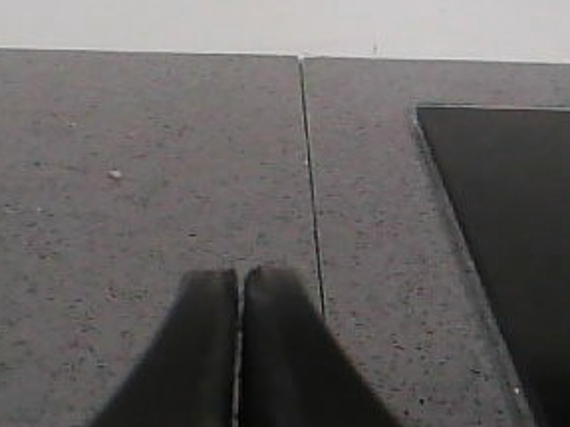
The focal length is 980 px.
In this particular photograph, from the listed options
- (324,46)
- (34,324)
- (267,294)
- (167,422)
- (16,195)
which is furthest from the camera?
(324,46)

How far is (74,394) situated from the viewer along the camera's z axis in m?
0.306

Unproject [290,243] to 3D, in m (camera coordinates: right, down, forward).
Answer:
(0.002, 0.011, 0.394)

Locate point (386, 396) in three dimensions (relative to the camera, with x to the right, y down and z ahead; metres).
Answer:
(0.031, 0.055, 0.311)

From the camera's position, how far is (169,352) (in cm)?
9.6

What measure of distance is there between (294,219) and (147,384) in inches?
12.76

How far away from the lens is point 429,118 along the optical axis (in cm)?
50.8

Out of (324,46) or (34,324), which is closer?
(34,324)

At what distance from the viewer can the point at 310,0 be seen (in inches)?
23.63

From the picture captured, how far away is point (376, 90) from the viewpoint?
21.99 inches

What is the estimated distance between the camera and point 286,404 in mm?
88

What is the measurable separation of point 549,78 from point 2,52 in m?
0.334

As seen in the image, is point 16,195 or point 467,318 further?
point 16,195

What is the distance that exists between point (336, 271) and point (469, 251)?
56mm

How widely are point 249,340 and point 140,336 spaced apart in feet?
0.786

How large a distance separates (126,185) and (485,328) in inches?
6.84

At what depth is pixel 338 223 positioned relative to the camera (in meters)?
0.411

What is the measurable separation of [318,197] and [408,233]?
4.7cm

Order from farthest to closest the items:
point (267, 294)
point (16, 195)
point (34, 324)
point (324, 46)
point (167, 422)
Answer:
1. point (324, 46)
2. point (16, 195)
3. point (34, 324)
4. point (267, 294)
5. point (167, 422)

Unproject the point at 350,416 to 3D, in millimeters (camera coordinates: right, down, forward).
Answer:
(5, 17, 86)

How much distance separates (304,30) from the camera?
1.996 ft

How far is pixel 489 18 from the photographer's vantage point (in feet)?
1.990
